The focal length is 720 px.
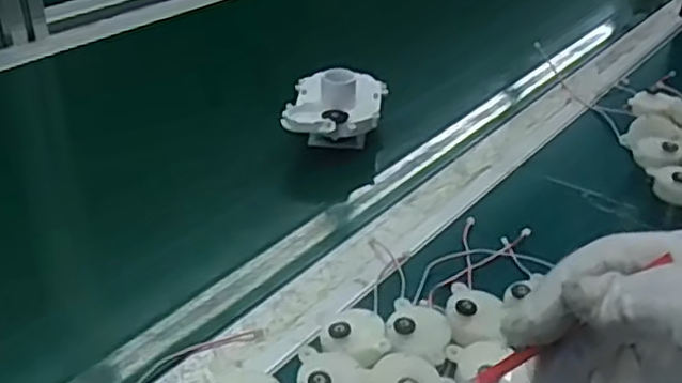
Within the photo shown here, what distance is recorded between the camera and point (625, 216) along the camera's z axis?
485 millimetres

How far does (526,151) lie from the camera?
552mm

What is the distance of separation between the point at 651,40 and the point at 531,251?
40.2 centimetres

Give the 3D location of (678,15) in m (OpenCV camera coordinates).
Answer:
(0.368, -0.192, 0.789)

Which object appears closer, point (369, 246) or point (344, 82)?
point (369, 246)

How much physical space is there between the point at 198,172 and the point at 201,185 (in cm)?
1.9

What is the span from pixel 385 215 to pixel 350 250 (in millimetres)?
45

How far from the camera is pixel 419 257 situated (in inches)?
17.30

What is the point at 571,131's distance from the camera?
0.585m

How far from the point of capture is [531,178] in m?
0.526

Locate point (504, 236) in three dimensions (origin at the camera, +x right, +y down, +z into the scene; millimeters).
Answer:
(103, 29, 457)

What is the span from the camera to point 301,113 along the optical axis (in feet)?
1.721

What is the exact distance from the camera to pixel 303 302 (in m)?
0.408

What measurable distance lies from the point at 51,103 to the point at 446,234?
502 mm

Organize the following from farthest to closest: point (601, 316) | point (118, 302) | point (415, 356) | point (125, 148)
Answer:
point (125, 148) → point (118, 302) → point (415, 356) → point (601, 316)

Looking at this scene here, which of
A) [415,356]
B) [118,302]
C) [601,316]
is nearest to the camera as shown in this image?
[601,316]

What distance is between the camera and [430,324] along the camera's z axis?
36.1 centimetres

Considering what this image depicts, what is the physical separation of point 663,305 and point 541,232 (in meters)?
0.241

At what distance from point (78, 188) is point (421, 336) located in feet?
1.903

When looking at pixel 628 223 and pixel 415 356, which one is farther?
pixel 628 223

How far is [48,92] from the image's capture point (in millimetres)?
766

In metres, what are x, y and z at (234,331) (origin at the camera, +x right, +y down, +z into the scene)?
(-0.057, 0.075, 0.388)
